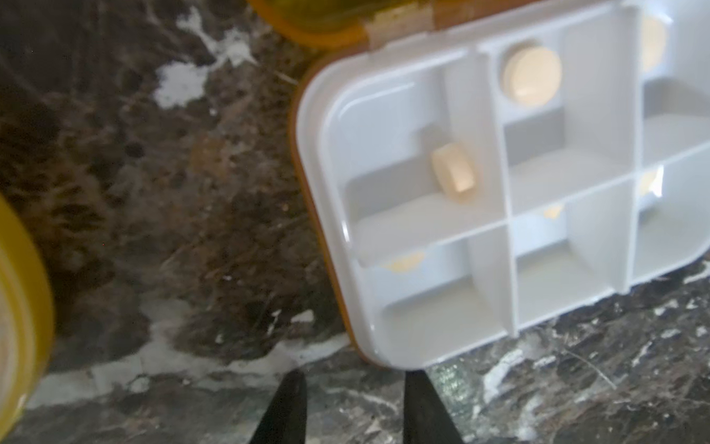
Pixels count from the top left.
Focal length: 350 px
Operator: For this image, determine the depth of the still-open white pillbox at 525,180. Answer in a sentence.
Robot: The camera is separated from the still-open white pillbox at 525,180 by 0.080 meters.
Operator: i need the depth for pixel 168,230
Answer in a sentence.
Robot: The z-distance from the camera to pixel 168,230 is 0.077 meters.
Operator: What's the range from the camera to pixel 396,327? Answer in a sentence.
Robot: The depth of pixel 396,327 is 0.093 meters.
Operator: Which is nearer to us in this shot, pixel 187,34 or pixel 575,233? Answer in a sentence.
Robot: In the depth comparison of pixel 187,34 and pixel 575,233, the closer one is pixel 187,34.
Operator: 0.033 meters: is pixel 634,166 farther than that from the camera?
Robot: yes
Operator: pixel 680,149 or pixel 615,437 nearer to camera
Answer in a sentence.
Robot: For pixel 680,149 versus pixel 615,437, closer to the camera is pixel 680,149.
Operator: How far is pixel 615,437 located from the still-open white pillbox at 525,180? Answer in a sentence.
Robot: The distance of pixel 615,437 from the still-open white pillbox at 525,180 is about 0.120 meters.
